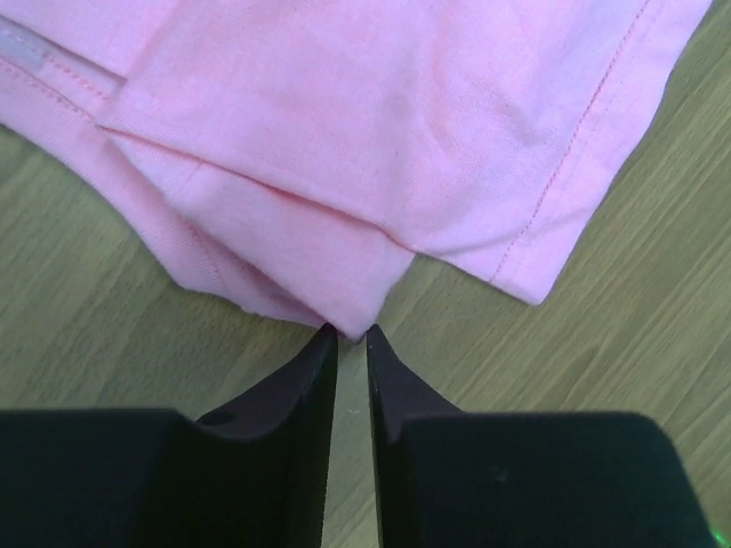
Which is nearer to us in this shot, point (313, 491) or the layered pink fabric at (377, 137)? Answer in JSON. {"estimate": "point (313, 491)"}
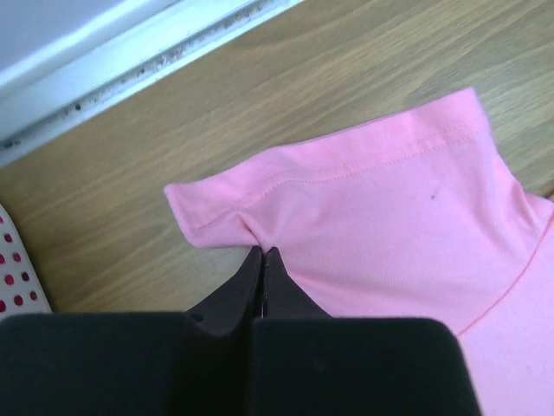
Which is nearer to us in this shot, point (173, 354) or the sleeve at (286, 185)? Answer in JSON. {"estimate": "point (173, 354)"}
